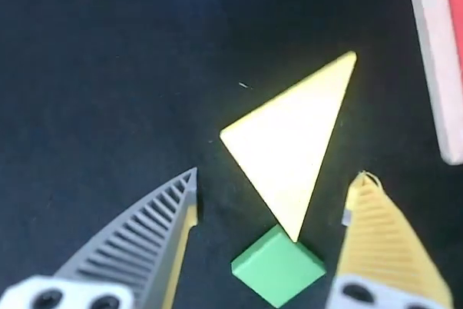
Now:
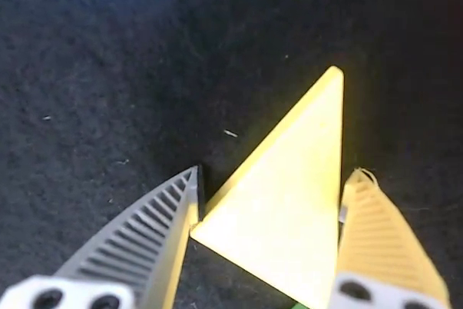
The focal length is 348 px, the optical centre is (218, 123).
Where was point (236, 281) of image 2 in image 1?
[229, 202]
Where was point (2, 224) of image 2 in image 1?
[78, 129]
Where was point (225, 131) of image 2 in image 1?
[240, 84]
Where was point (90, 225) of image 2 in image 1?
[138, 140]
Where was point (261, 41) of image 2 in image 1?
[272, 25]
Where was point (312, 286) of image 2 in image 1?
[285, 211]
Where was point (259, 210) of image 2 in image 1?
[255, 142]
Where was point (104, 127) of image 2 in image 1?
[163, 68]
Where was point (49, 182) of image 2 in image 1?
[118, 103]
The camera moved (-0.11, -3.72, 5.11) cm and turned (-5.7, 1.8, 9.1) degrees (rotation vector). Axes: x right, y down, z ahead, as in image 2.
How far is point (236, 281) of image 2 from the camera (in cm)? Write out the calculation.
Match in image 1: (229, 202)
Lens distortion: small
With the camera's turn undone = (229, 202) rotated by (5.7, -1.8, -9.1) degrees = (227, 165)
Parallax in y = 165 - 281 = -116 px
Pixels from centre = 165 - 123 = 42 px
Depth = (focal length × move down - pixels from centre × move ahead) / parallax = (348 × (-3.72) - 42 × 5.11) / (-116) = (-1294.56 - 214.62) / (-116) = -1509.18 / (-116) = 13.0 cm
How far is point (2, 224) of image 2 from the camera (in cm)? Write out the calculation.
Match in image 1: (78, 129)
Lens distortion: small
With the camera's turn undone = (78, 129) rotated by (5.7, -1.8, -9.1) degrees = (65, 118)
Parallax in y = 118 - 224 = -106 px
Pixels from centre = 118 - 123 = -5 px
Depth = (focal length × move down - pixels from centre × move ahead) / parallax = (348 × (-3.72) - (-5) × 5.11) / (-106) = (-1294.56 - (-25.55)) / (-106) = -1269.01 / (-106) = 12.0 cm
